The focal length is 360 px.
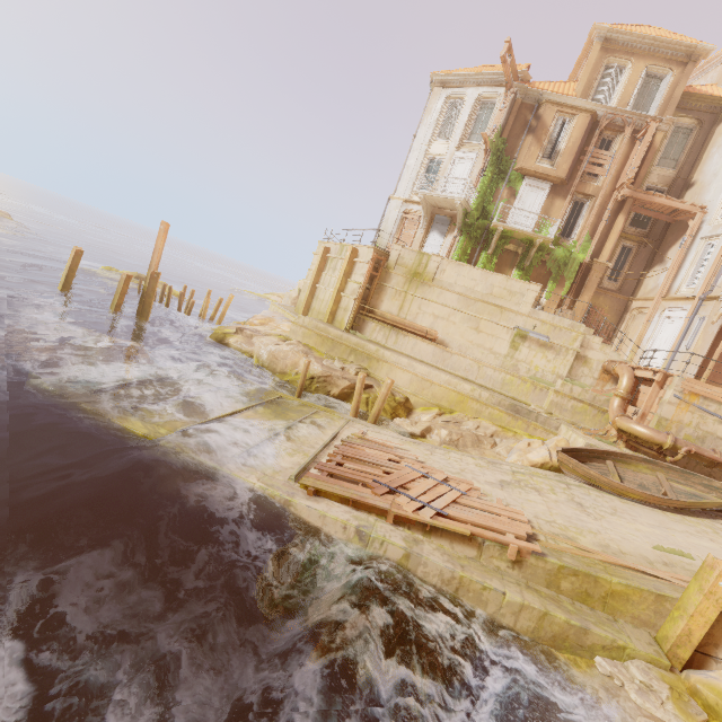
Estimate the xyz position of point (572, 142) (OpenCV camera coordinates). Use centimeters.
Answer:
(1260, -1300, 2150)

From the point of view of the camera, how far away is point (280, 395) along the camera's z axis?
49.1 ft

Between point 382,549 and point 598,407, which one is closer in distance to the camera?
point 382,549

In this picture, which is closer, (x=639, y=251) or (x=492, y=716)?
(x=492, y=716)

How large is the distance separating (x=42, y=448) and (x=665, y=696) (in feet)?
42.9

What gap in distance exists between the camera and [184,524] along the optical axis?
23.8 ft

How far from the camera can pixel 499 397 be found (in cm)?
1658

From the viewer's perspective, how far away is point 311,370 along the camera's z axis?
1752 cm

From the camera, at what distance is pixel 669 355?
1859 centimetres

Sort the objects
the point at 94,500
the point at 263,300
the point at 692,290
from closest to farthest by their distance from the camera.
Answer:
the point at 94,500 < the point at 692,290 < the point at 263,300

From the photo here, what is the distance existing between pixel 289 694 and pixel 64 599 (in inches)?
139

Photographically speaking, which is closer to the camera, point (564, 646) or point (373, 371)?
point (564, 646)

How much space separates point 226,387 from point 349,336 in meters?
7.67

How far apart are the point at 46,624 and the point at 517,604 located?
295 inches

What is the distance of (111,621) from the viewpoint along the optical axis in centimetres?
520

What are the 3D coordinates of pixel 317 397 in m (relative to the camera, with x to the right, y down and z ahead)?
(-2.08, 1.75, 17.25)

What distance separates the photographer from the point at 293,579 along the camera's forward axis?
22.6 feet

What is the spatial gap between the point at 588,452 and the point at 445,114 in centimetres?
2378

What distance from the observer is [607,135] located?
21.8 m

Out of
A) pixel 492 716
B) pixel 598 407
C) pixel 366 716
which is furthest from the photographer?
pixel 598 407

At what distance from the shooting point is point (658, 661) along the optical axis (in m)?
6.42

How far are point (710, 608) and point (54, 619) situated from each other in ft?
34.9

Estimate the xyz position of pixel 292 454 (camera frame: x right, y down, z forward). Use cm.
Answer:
(-190, 259, 1006)
